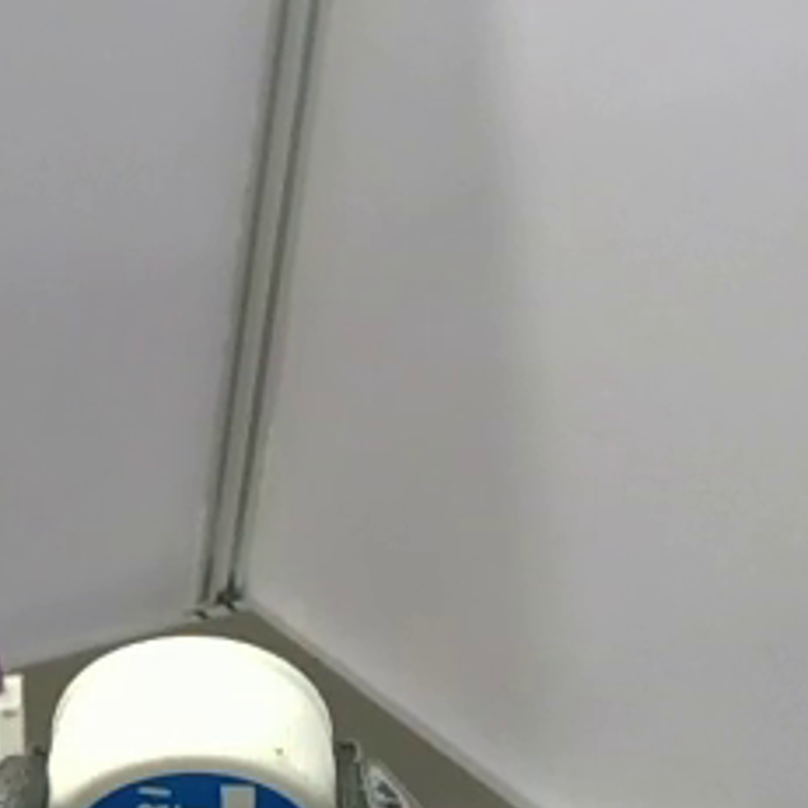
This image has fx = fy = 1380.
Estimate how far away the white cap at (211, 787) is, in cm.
12.6
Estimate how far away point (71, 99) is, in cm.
88.6
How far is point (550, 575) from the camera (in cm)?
89.7
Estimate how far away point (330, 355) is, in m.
1.02
